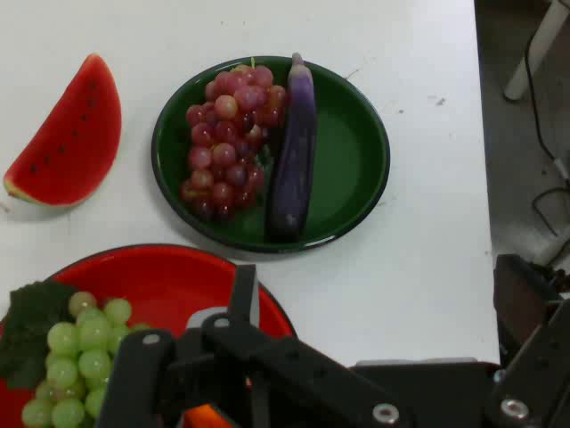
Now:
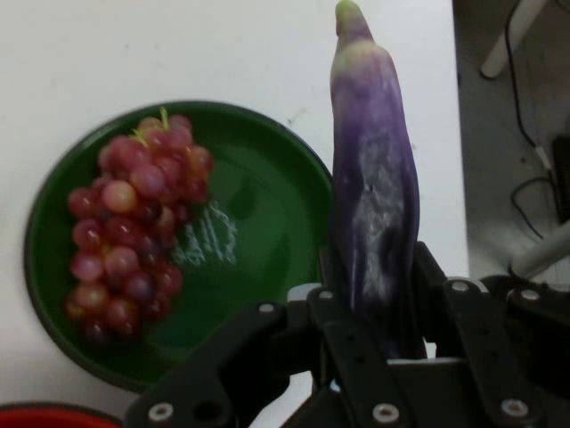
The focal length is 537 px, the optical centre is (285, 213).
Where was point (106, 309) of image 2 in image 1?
[212, 189]
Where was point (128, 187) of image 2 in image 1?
[233, 99]
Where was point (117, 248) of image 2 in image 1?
[222, 144]
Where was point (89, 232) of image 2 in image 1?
[203, 131]
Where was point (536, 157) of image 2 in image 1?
[555, 169]
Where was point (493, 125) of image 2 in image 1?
[515, 140]
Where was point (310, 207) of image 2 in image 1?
[361, 138]
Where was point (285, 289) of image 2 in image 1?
[342, 195]
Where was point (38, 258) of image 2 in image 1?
[161, 156]
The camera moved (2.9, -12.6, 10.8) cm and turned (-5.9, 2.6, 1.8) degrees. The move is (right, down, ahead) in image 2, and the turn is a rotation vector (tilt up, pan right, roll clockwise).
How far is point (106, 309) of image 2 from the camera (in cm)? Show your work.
In image 1: (212, 189)
Lens distortion: small
Corrected for the turn = (212, 189) rotated by (5.9, -2.6, -1.8) degrees = (185, 135)
Shift in y = 135 - 309 = -174 px
Pixels from centre = 135 - 213 = -78 px
Depth = (focal length * move down - pixels from centre * move ahead) / shift = (537 * (-12.6) - (-78) * 10.8) / (-174) = (-6766.2 - (-842.4)) / (-174) = -5923.8 / (-174) = 34.0 cm
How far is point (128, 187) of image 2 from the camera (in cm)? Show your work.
In image 1: (233, 99)
Lens distortion: small
Corrected for the turn = (233, 99) rotated by (5.9, -2.6, -1.8) degrees = (202, 41)
Shift in y = 41 - 187 = -146 px
Pixels from centre = 41 - 213 = -172 px
Depth = (focal length * move down - pixels from centre * move ahead) / shift = (537 * (-12.6) - (-172) * 10.8) / (-146) = (-6766.2 - (-1857.6)) / (-146) = -4908.6 / (-146) = 33.6 cm
